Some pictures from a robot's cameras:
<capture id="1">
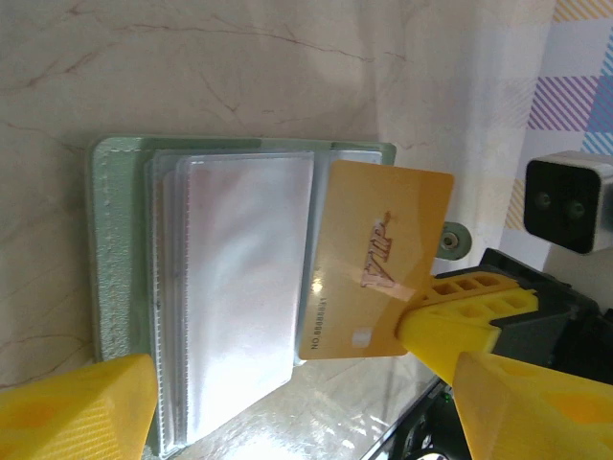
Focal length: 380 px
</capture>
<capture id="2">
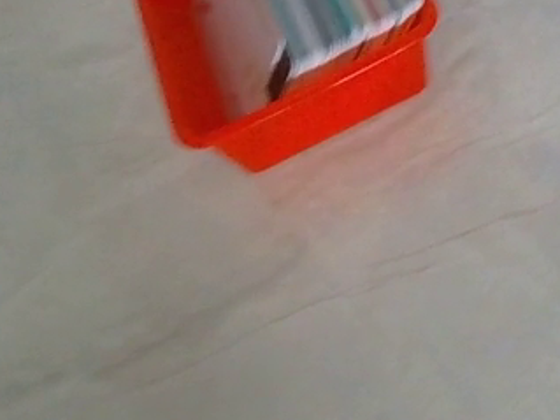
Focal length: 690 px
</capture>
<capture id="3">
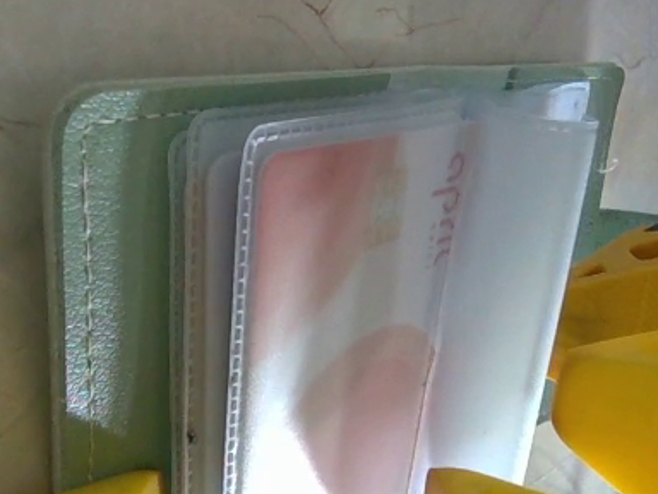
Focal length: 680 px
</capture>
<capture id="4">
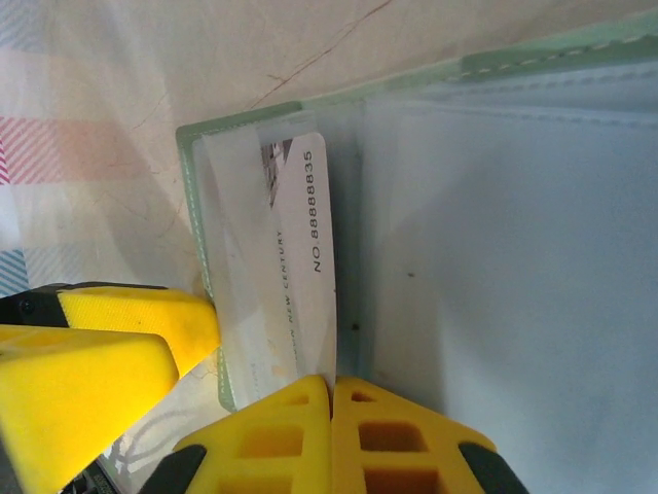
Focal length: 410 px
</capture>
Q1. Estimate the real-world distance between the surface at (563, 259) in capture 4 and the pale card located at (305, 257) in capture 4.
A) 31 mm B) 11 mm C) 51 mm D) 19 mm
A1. C

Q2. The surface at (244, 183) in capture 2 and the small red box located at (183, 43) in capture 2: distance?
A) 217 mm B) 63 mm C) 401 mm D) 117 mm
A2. B

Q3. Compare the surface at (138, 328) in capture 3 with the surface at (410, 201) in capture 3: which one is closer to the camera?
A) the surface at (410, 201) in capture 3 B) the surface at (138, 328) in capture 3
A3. B

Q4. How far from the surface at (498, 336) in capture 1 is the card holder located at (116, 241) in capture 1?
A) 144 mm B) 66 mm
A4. A

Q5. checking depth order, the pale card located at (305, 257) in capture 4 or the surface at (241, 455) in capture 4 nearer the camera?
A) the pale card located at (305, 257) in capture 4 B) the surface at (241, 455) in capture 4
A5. B

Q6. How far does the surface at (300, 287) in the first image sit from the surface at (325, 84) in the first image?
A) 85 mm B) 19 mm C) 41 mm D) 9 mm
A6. A

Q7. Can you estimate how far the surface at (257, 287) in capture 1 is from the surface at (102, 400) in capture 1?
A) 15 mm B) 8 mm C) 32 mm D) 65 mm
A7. D

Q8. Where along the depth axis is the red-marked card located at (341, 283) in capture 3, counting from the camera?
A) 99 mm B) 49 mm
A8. A

